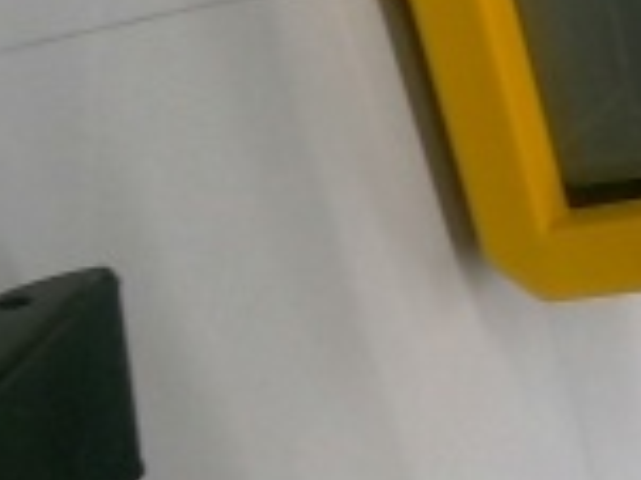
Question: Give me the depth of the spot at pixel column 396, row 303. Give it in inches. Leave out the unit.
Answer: 7.4

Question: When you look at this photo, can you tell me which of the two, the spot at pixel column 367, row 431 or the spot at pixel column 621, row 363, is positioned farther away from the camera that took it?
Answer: spot at pixel column 621, row 363

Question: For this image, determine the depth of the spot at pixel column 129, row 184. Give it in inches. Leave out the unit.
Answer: 5.4

